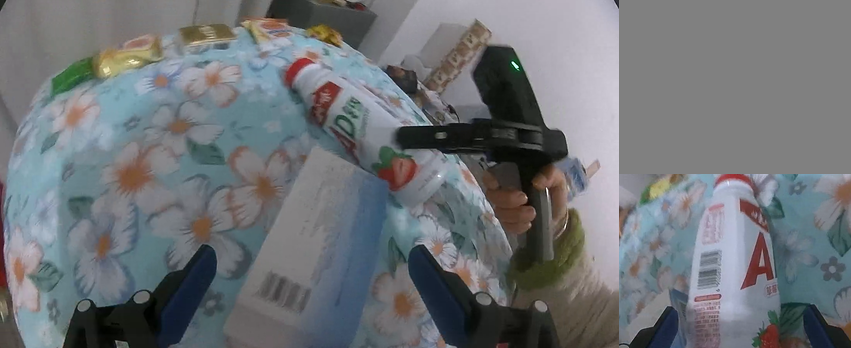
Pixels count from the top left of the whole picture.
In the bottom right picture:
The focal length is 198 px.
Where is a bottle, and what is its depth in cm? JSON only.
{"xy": [736, 292], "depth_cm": 10.5}
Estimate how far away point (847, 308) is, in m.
0.106
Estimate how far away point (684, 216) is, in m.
0.243
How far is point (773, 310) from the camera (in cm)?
11.0
